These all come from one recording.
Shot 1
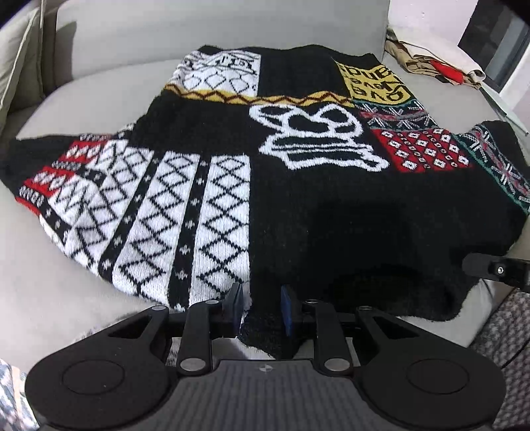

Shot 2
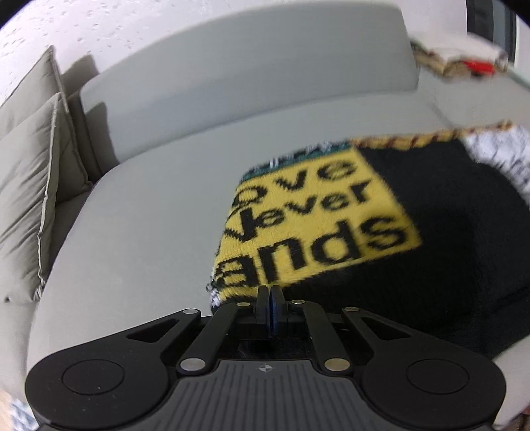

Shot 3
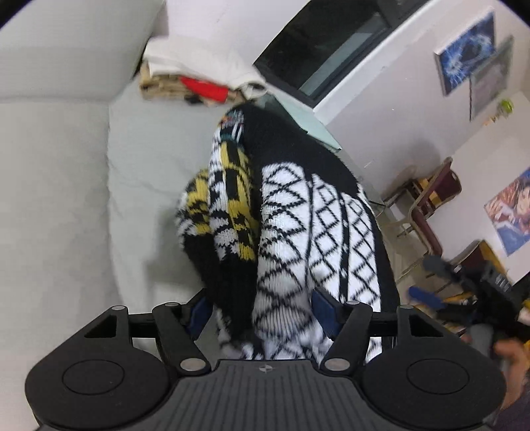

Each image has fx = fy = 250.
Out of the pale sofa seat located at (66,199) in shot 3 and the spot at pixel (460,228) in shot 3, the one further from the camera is the spot at pixel (460,228) in shot 3.
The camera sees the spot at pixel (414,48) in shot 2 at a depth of 39.9 centimetres.
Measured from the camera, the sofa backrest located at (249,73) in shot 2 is 46.1 centimetres away.
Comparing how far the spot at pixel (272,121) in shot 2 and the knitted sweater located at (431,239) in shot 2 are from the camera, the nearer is the knitted sweater located at (431,239) in shot 2.
